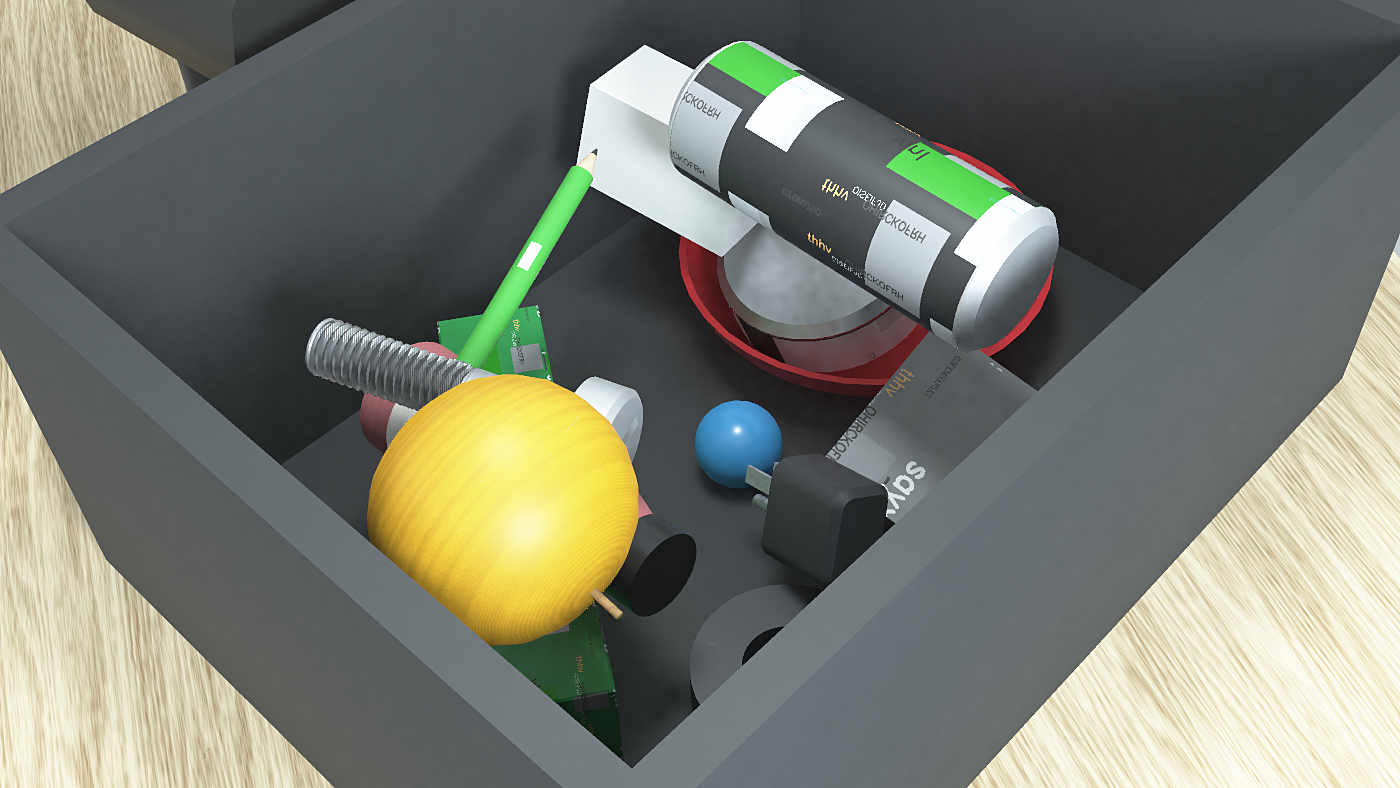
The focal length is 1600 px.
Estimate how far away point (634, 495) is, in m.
0.440
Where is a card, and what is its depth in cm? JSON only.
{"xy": [929, 420], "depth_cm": 59.5}
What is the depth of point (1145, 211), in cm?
66.7
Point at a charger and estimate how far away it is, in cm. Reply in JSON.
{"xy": [818, 515], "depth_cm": 54.0}
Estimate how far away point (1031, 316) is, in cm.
63.0
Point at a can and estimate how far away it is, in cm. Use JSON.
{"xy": [863, 195], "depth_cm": 51.3}
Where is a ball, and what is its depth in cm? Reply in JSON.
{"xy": [737, 442], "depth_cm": 60.2}
